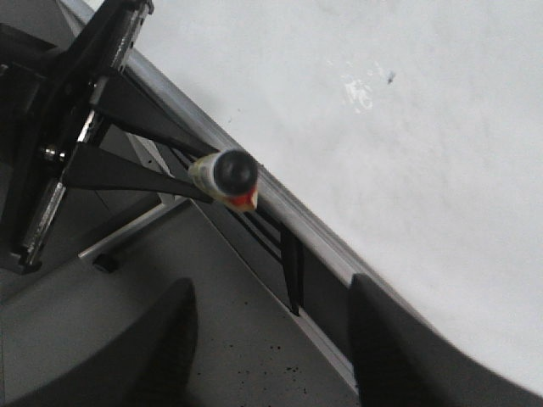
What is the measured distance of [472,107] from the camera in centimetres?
21.4

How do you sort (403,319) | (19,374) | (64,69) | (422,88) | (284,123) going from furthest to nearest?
(19,374) → (284,123) → (422,88) → (64,69) → (403,319)

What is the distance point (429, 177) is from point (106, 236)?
4.038ft

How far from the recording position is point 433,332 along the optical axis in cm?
8.0

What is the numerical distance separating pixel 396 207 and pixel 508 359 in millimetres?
92

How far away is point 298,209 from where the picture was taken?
0.282 m

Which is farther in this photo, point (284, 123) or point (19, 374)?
point (19, 374)

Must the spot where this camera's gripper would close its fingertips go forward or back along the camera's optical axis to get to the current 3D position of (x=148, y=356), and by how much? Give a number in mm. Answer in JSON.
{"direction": "back", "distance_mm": 43}

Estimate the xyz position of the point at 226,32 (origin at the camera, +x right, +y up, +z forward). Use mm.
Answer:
(-38, 128, 329)

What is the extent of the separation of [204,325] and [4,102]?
1.074 metres

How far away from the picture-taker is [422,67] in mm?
230

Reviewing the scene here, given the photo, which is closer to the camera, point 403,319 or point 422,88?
point 403,319

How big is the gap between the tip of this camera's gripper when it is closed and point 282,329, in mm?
1068

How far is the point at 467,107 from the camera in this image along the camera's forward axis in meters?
0.215

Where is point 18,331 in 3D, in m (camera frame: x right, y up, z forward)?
(-0.753, -0.401, 1.229)

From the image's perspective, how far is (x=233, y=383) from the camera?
108.4 centimetres

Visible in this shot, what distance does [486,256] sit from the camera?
8.23 inches

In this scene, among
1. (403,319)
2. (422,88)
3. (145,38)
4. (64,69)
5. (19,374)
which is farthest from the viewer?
(19,374)

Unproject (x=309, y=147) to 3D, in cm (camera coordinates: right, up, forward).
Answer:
(2.3, 3.2, 28.0)

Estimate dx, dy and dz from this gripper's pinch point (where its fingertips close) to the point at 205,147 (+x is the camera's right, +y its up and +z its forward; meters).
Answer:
(-0.036, 0.056, 0.094)

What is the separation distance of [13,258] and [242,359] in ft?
3.264

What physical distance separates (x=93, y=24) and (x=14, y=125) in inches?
2.52

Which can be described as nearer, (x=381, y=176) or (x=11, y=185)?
(x=11, y=185)

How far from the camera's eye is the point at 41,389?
0.065 meters

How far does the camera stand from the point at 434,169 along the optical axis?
0.226m

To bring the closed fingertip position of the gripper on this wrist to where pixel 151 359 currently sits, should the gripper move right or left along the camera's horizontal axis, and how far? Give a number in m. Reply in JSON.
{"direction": "left", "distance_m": 0.023}

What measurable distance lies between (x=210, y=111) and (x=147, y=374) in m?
0.288
